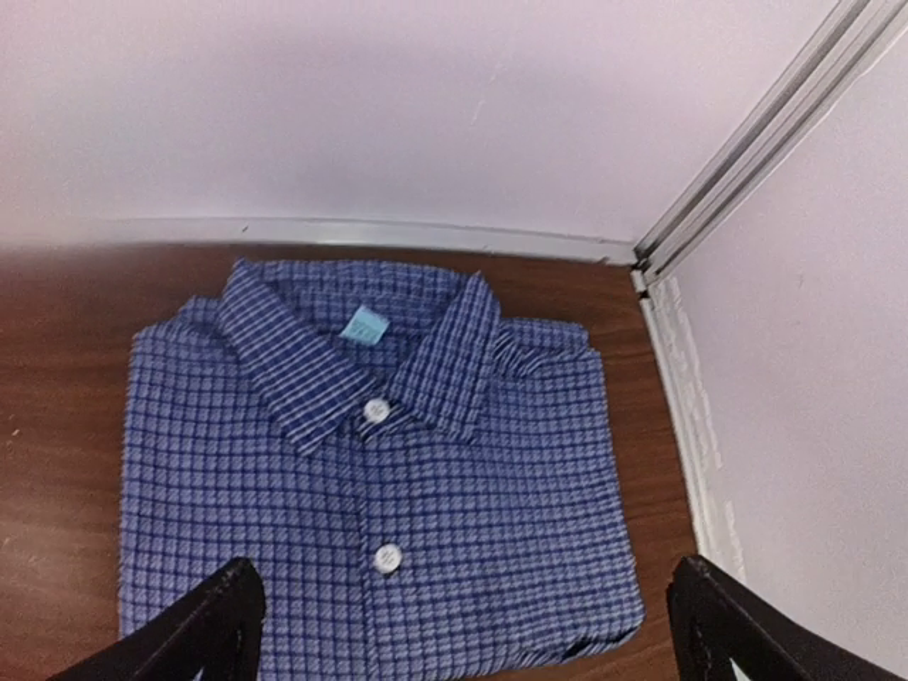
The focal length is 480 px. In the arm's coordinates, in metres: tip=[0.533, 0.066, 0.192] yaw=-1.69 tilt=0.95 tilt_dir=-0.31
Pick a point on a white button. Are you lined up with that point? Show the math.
White button: at (389, 556)
Going straight down, the gripper lands at: (397, 587)
Offset right in the picture ≈ -0.004 m
Offset up in the picture ≈ 0.016 m
Picture right, in the arm's axes = (cos(yaw), sin(yaw)) = (cos(-1.69), sin(-1.69)) = (-0.119, -0.993)
Picture up, in the arm's axes = (-sin(yaw), cos(yaw)) = (0.993, -0.119)
Move = offset right · picture right + offset up · picture up = -0.004 · (-0.119, -0.993) + 0.016 · (0.993, -0.119) = (0.016, 0.002) m
Target = tip + move = (0.533, 0.066) + (0.016, 0.002) = (0.549, 0.068) m
Distance to move = √(0.016² + 0.002²) = 0.016 m
Lined up (within 0.02 m)? 0.016 < 0.02, so yes
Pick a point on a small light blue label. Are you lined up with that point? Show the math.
Small light blue label: at (366, 327)
Going straight down, the gripper lands at: (397, 587)
Offset right in the picture ≈ -0.022 m
Offset up in the picture ≈ 0.138 m
Picture right, in the arm's axes = (cos(yaw), sin(yaw)) = (cos(-1.69), sin(-1.69)) = (-0.119, -0.993)
Picture up, in the arm's axes = (-sin(yaw), cos(yaw)) = (0.993, -0.119)
Move = offset right · picture right + offset up · picture up = -0.022 · (-0.119, -0.993) + 0.138 · (0.993, -0.119) = (0.140, 0.005) m
Target = tip + move = (0.533, 0.066) + (0.140, 0.005) = (0.673, 0.071) m
Distance to move = √(0.140² + 0.005²) = 0.140 m
Lined up (within 0.02 m)? 0.140 ≥ 0.02, so no
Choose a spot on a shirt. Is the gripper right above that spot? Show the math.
Shirt: at (414, 485)
Going straight down, the gripper lands at: (397, 587)
Offset right in the picture ≈ 0.009 m
Offset up in the picture ≈ 0.053 m
Picture right, in the arm's axes = (cos(yaw), sin(yaw)) = (cos(-1.69), sin(-1.69)) = (-0.119, -0.993)
Picture up, in the arm's axes = (-sin(yaw), cos(yaw)) = (0.993, -0.119)
Move = offset right · picture right + offset up · picture up = 0.009 · (-0.119, -0.993) + 0.053 · (0.993, -0.119) = (0.052, -0.015) m
Target = tip + move = (0.533, 0.066) + (0.052, -0.015) = (0.585, 0.051) m
Distance to move = √(0.052² + (-0.015)²) = 0.054 m
Lined up (within 0.02 m)? 0.054 ≥ 0.02, so no
